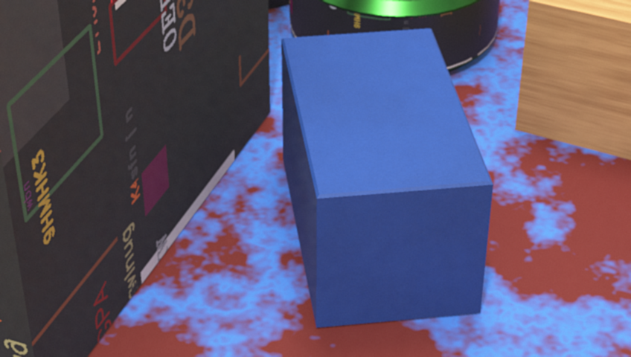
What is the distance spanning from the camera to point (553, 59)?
0.484m

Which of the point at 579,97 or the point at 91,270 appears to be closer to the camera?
the point at 91,270

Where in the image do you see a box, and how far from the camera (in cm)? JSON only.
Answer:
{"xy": [382, 178], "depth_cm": 39.7}

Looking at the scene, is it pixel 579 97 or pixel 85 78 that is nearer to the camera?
pixel 85 78

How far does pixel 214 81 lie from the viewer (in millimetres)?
457

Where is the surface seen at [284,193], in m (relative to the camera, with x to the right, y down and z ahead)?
(-0.011, 0.005, 0.477)

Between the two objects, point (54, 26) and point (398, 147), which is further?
point (398, 147)

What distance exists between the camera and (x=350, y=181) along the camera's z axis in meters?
0.396

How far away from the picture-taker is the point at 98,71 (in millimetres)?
376

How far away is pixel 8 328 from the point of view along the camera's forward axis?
0.375 m

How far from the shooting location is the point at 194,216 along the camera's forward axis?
46.6 cm

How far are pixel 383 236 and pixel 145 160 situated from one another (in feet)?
0.252

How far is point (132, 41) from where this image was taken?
392 mm

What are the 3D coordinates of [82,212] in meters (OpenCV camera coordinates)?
(-0.065, 0.010, 0.386)

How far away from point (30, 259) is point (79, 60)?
54 mm

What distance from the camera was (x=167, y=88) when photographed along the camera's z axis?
0.422 metres

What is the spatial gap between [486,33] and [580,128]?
6.5cm

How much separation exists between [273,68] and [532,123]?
10.6 cm
